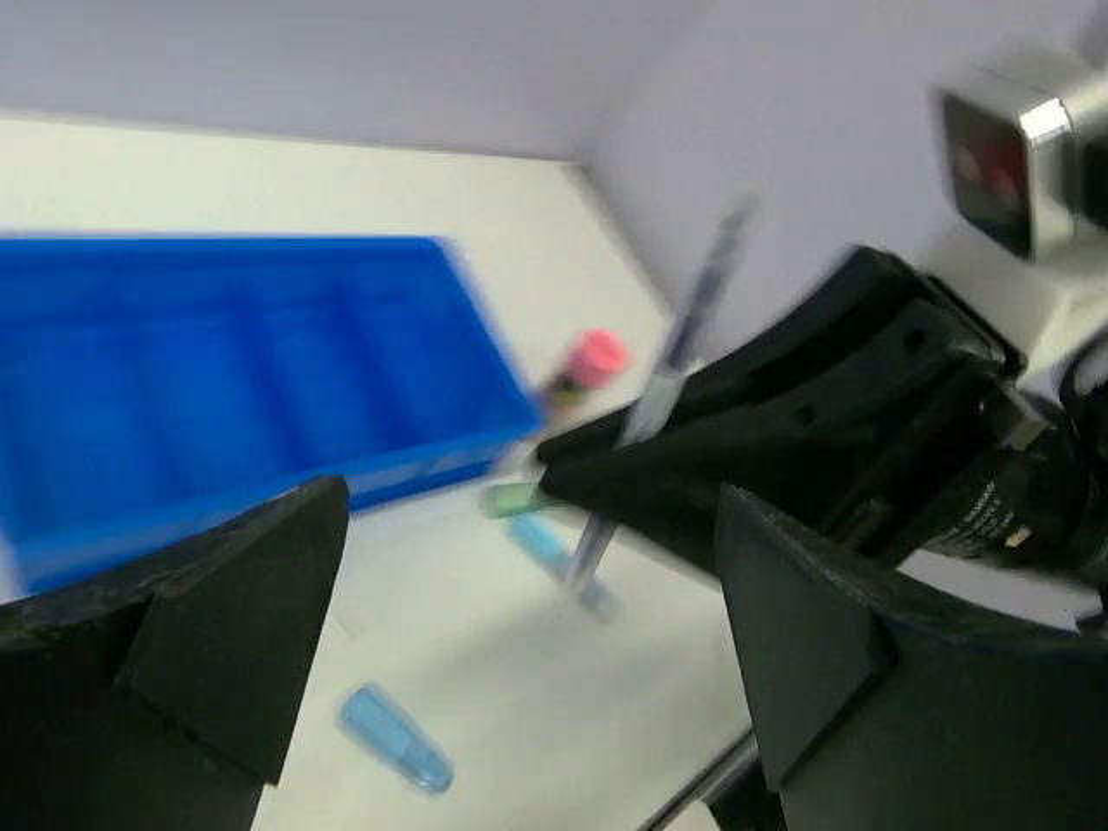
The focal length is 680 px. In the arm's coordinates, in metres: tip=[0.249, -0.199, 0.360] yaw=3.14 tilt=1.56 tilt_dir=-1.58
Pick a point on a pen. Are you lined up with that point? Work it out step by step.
Pen: at (648, 416)
Spot straight below the gripper: (219, 774)
Error right in the image ≈ 0.052 m
Error up in the image ≈ 0.057 m
Image right, in the arm's axes = (cos(yaw), sin(yaw)) = (cos(3.14), sin(3.14)) = (-1.000, 0.002)
Image up, in the arm's axes = (-sin(yaw), cos(yaw)) = (-0.002, -1.000)
Move = error right × image right + error up × image up = 0.052 × (-1.000, 0.002) + 0.057 × (-0.002, -1.000) = (-0.052, -0.057) m
Goal = tip + move = (0.249, -0.199) + (-0.052, -0.057) = (0.197, -0.256) m
Length of the move = √((-0.052)² + (-0.057)²) = 0.077 m
Lined up (within 0.02 m)? 0.077 ≥ 0.02, so no
